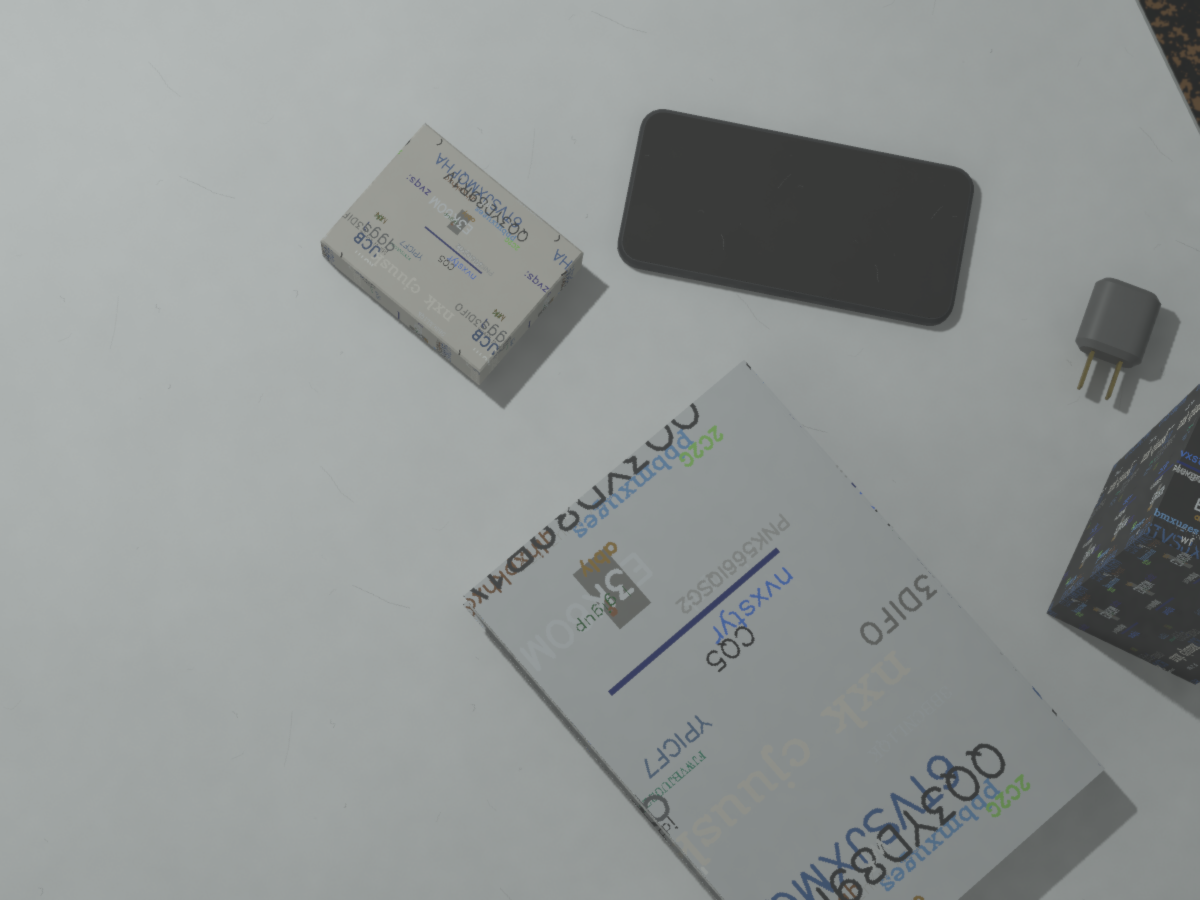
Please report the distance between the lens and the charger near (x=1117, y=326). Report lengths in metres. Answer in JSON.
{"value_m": 1.44}
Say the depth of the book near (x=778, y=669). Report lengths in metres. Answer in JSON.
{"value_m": 1.40}
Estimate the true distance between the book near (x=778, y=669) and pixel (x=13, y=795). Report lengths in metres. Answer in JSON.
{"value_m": 0.32}
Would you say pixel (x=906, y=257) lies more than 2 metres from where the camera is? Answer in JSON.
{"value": false}
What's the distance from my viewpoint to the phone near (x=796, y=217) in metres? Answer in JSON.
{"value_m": 1.45}
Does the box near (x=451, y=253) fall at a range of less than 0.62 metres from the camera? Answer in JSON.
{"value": false}
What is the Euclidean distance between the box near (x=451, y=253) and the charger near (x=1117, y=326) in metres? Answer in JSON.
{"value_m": 0.29}
